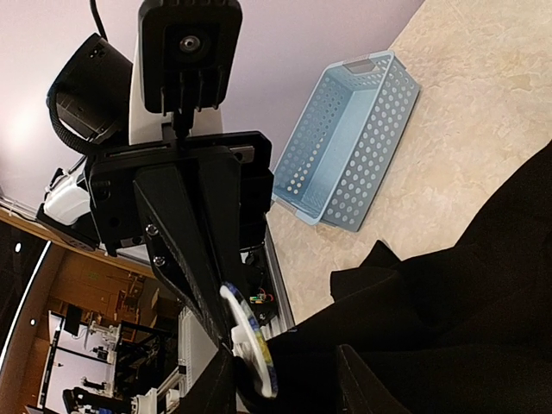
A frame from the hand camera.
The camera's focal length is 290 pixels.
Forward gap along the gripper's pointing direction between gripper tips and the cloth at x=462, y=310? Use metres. 0.106 metres
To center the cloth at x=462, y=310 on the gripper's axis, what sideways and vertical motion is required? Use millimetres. 176 millimetres to the right and 100 millimetres down
